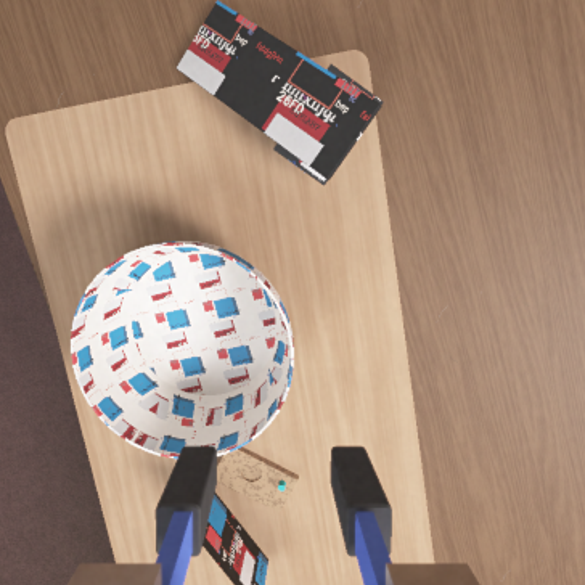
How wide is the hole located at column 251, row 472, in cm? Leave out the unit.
2

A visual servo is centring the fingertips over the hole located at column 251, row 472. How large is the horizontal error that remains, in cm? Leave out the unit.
24

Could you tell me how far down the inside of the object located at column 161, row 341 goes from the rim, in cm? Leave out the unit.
9

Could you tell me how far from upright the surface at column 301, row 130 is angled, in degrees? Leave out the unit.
65

